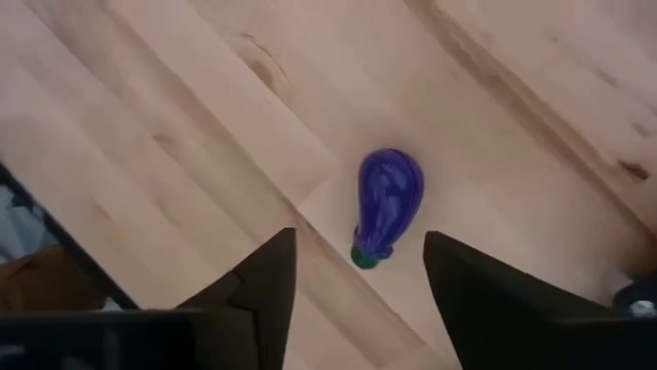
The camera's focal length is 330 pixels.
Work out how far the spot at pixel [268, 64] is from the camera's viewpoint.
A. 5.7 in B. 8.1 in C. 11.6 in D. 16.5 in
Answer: B
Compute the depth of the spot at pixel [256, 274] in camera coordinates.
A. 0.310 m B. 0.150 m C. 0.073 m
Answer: C
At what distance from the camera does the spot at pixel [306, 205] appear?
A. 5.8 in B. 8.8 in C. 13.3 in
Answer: B
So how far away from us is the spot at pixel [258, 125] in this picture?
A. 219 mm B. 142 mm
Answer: A
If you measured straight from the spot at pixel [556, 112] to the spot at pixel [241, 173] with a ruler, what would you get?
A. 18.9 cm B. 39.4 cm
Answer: A
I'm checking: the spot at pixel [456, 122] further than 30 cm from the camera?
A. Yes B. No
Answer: B
